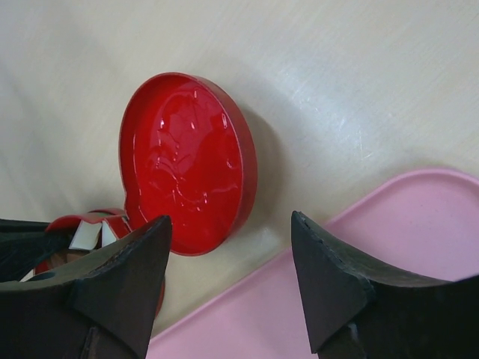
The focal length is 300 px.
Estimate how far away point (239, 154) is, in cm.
15.6
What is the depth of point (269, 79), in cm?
19.6
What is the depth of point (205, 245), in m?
0.185
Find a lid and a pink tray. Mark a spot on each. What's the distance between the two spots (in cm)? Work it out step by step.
Lid: at (188, 164), depth ≈ 19.0 cm
Pink tray: at (416, 224), depth ≈ 15.7 cm
Gap across the image ≈ 13.2 cm
Depth gap = 19.0 - 15.7 = 3.3 cm
Distance = sqrt(gap across the image^2 + depth gap^2) = sqrt(13.2^2 + 3.3^2) = 13.6 cm
